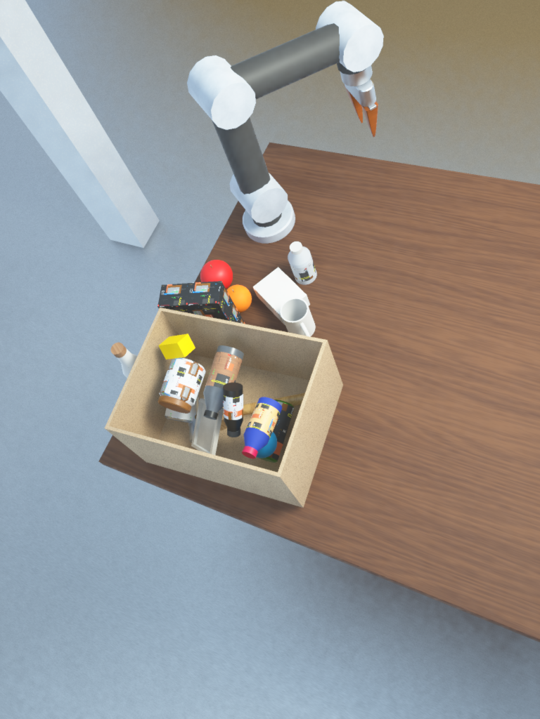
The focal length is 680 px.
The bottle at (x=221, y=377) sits 1.47 m from the camera.
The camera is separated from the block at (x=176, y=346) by 1.48 m.
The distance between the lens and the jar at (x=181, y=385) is 1.47 m.
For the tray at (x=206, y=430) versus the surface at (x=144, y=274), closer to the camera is the tray at (x=206, y=430).
